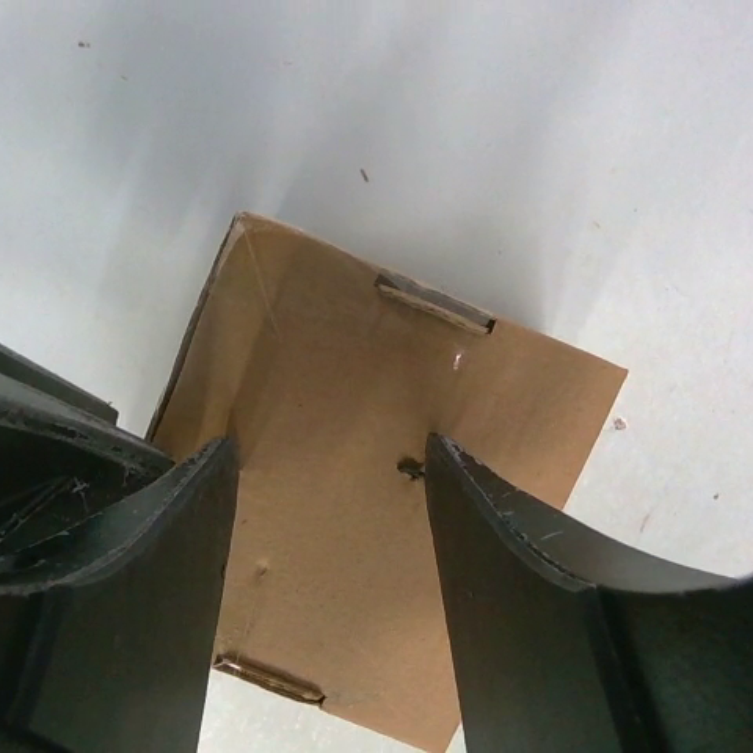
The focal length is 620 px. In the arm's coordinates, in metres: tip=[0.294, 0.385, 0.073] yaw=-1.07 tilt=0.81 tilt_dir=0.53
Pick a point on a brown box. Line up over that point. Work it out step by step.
Brown box: at (323, 360)
Where the gripper would land: (328, 448)
Gap right in the image ≈ -0.001 m
Gap up in the image ≈ 0.021 m
Image right, in the arm's axes = (cos(yaw), sin(yaw)) = (cos(-1.07), sin(-1.07)) = (0.480, -0.877)
Image up, in the arm's axes = (-sin(yaw), cos(yaw)) = (0.877, 0.480)
Move = gap right × image right + gap up × image up = -0.001 × (0.480, -0.877) + 0.021 × (0.877, 0.480) = (0.018, 0.011) m
Goal = tip + move = (0.294, 0.385) + (0.018, 0.011) = (0.312, 0.396) m
Length of the move = √(0.018² + 0.011²) = 0.021 m
Lined up before moving (within 0.02 m)? 0.021 ≥ 0.02, so no
